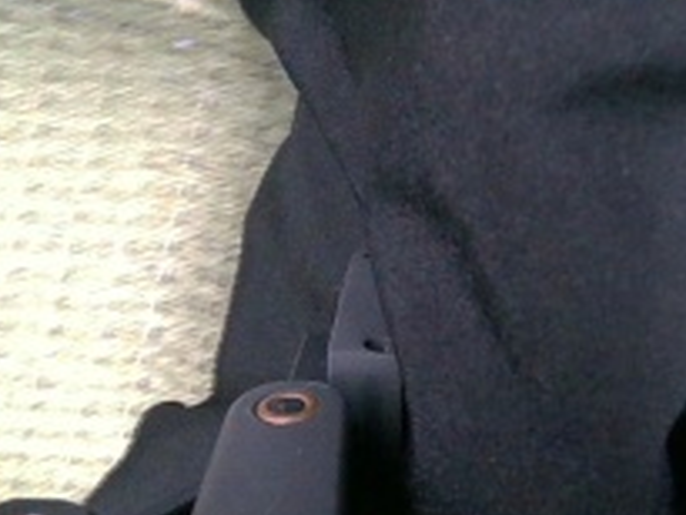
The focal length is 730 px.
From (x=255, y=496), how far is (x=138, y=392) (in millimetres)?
287

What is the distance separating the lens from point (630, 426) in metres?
0.073

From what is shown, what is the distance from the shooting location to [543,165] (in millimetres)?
76

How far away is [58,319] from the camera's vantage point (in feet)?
1.130

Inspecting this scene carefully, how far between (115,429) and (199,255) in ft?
0.291

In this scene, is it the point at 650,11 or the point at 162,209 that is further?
the point at 162,209

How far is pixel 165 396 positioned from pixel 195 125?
11.9 centimetres

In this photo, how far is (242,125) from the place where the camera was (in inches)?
12.64

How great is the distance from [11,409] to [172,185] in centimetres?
12.9

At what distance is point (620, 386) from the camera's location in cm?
7.4

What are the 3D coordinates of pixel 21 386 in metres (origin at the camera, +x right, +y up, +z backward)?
(-0.144, -0.059, -0.350)

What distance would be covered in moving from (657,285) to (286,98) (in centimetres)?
25.8

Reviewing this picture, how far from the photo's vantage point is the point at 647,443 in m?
0.072

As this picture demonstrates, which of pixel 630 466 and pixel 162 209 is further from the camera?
pixel 162 209

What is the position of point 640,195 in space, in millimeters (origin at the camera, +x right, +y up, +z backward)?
(32, 7, -75)

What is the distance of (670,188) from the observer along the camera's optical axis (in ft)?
0.247

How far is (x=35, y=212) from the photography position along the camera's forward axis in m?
0.346

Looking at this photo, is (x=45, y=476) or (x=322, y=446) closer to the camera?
(x=322, y=446)

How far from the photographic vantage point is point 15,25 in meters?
0.345

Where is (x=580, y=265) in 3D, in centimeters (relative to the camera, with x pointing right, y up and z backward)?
(2.5, -0.1, -7.5)

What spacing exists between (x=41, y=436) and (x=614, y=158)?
0.332 m
